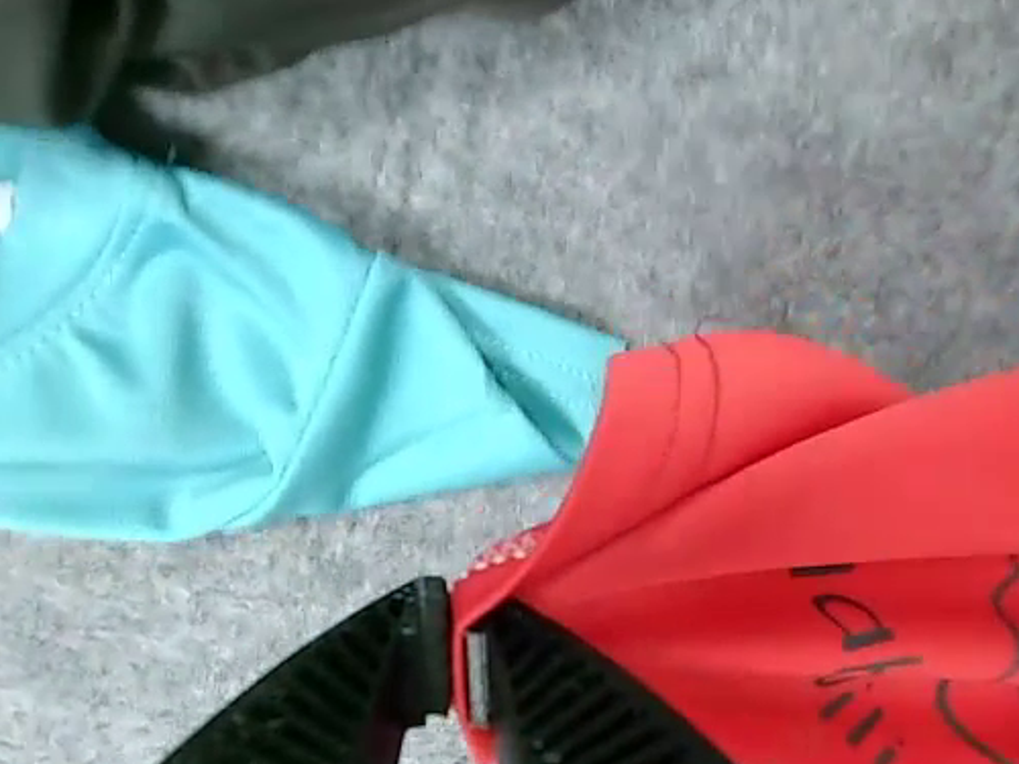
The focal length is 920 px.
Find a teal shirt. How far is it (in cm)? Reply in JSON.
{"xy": [170, 357], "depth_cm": 19.4}
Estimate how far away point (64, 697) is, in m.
0.254
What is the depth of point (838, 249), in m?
0.204
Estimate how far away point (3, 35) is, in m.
0.140
